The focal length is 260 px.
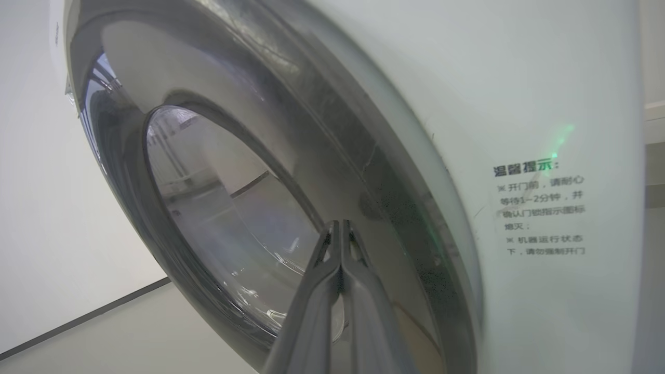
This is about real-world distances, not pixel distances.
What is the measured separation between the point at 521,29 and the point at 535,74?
0.047 feet

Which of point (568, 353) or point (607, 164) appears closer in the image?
point (607, 164)

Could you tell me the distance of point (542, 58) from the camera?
0.076 m

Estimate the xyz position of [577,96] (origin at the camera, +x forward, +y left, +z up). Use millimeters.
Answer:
(74, -75, 27)

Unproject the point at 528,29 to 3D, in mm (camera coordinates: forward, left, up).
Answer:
(76, -61, 49)

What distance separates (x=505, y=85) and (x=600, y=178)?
4.2 centimetres

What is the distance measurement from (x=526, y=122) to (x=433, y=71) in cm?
3.8

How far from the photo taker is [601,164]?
7.5 centimetres

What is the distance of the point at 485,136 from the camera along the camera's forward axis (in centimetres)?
9.2

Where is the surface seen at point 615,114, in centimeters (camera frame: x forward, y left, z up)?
(7.0, -8.3, 2.2)

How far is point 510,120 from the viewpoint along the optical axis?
8.7 centimetres

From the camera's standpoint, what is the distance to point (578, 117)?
75mm

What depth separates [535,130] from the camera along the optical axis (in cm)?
8.3

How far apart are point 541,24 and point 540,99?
0.88 inches

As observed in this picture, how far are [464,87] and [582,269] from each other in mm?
78

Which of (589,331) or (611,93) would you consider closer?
(611,93)

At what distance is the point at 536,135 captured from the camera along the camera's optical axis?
8.3 centimetres

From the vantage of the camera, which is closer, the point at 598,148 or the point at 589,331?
the point at 598,148

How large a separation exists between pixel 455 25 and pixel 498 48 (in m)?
0.017

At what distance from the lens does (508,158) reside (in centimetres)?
9.1

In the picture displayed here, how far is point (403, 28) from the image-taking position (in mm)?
98
